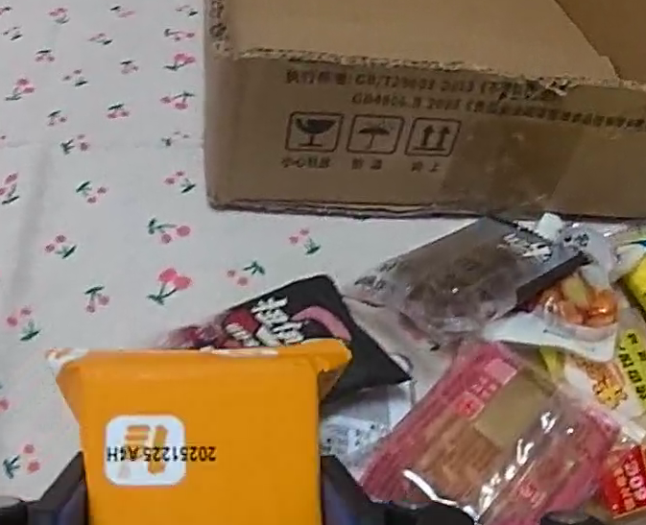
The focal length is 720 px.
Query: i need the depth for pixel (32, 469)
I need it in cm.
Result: 21.0 centimeters
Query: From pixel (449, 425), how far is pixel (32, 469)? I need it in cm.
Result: 13.4 centimeters
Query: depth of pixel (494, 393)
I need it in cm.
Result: 22.8 centimeters
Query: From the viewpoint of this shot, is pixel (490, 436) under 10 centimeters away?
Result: Nope
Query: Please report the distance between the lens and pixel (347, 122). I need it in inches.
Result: 10.6 inches
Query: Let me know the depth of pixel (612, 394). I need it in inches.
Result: 9.7 inches
